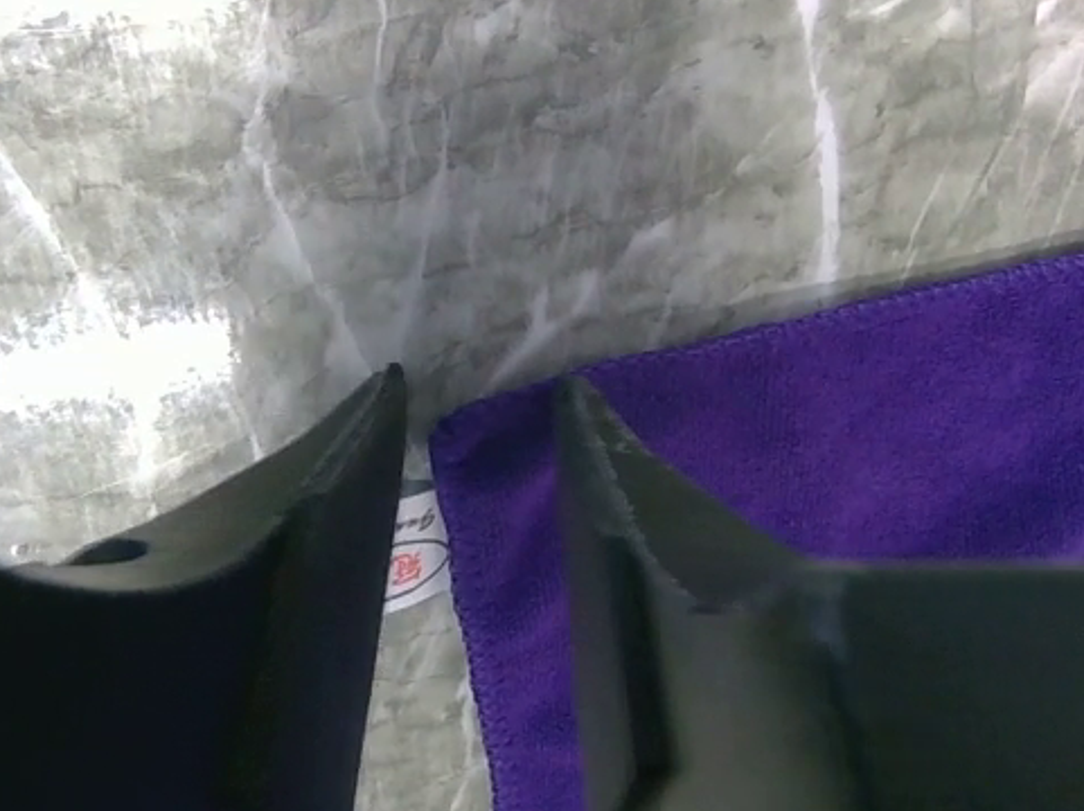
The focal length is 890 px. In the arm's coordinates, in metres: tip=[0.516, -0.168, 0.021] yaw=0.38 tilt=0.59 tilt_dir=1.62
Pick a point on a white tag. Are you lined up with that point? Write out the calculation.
White tag: pixel (418, 575)
Where the gripper would land: (472, 378)
Offset right in the image ≈ -0.011 m
Offset up in the image ≈ -0.041 m
Image right, in the arm's axes = (cos(yaw), sin(yaw)) = (cos(0.38), sin(0.38)) = (0.929, 0.371)
Image up, in the arm's axes = (-sin(yaw), cos(yaw)) = (-0.371, 0.929)
Move = offset right × image right + offset up × image up = -0.011 × (0.929, 0.371) + (-0.041) × (-0.371, 0.929) = (0.005, -0.042) m
Target = tip + move = (0.516, -0.168) + (0.005, -0.042) = (0.521, -0.210) m
Length of the move = √(0.005² + (-0.042)²) = 0.042 m
Lined up (within 0.02 m)? 0.042 ≥ 0.02, so no
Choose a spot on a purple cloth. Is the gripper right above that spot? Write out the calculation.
Purple cloth: pixel (1035, 406)
Where the gripper would land: (472, 378)
Offset right in the image ≈ 0.115 m
Offset up in the image ≈ -0.015 m
Image right, in the arm's axes = (cos(yaw), sin(yaw)) = (cos(0.38), sin(0.38)) = (0.929, 0.371)
Image up, in the arm's axes = (-sin(yaw), cos(yaw)) = (-0.371, 0.929)
Move = offset right × image right + offset up × image up = 0.115 × (0.929, 0.371) + (-0.015) × (-0.371, 0.929) = (0.112, 0.029) m
Target = tip + move = (0.516, -0.168) + (0.112, 0.029) = (0.628, -0.139) m
Length of the move = √(0.112² + 0.029²) = 0.116 m
Lined up (within 0.02 m)? 0.116 ≥ 0.02, so no
